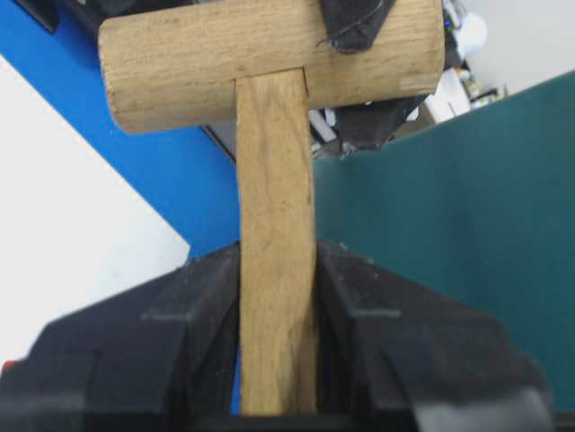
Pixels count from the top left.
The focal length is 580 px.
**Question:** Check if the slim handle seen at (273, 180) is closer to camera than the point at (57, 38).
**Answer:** yes

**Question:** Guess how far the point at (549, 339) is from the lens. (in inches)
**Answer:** It's roughly 14.6 inches from the lens.

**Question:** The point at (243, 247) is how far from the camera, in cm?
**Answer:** The camera is 13.0 centimeters from the point at (243, 247).

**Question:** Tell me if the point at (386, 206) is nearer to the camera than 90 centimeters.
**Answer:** yes

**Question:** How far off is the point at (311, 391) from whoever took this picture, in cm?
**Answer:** It's 11.9 centimeters away.

